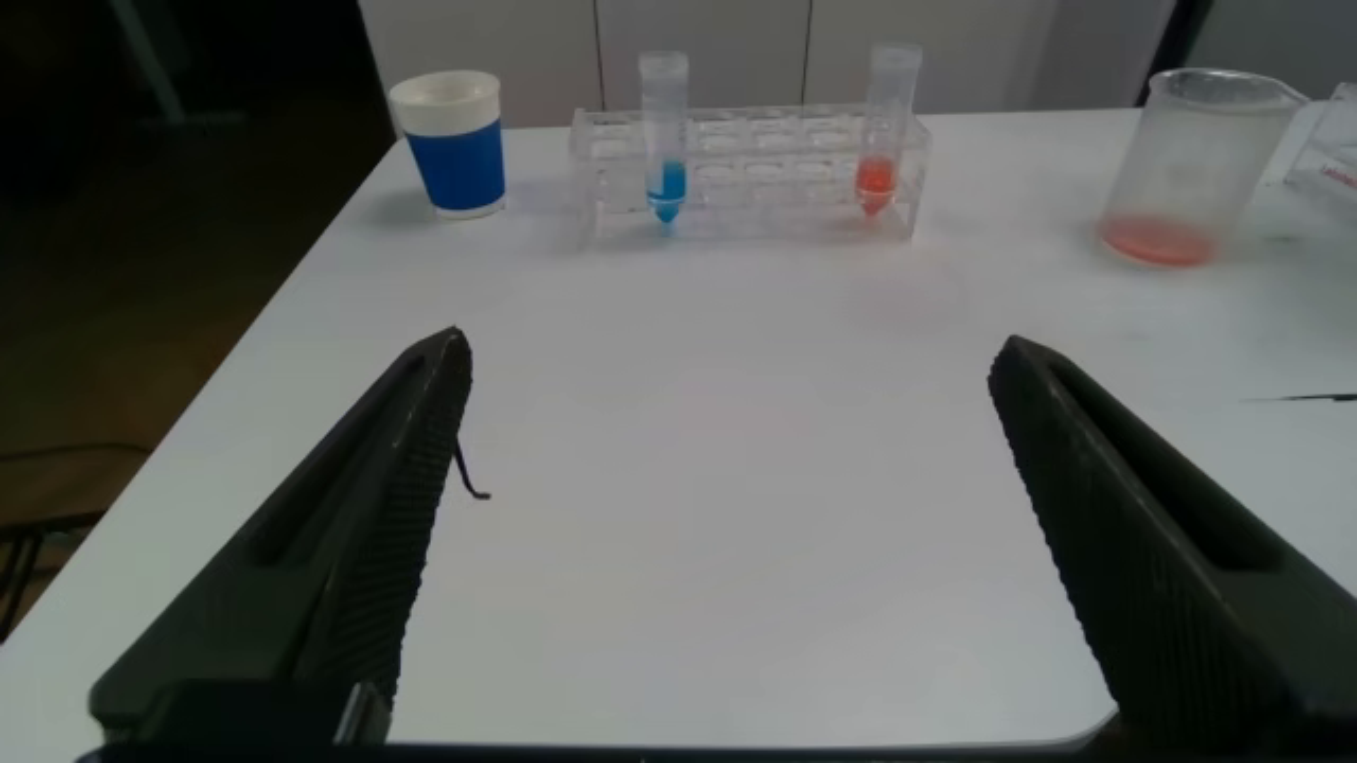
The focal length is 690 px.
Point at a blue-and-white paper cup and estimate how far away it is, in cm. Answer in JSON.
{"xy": [463, 138], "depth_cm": 48.4}
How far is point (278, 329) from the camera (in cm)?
42.1
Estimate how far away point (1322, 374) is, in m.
0.36
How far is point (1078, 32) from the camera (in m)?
1.18
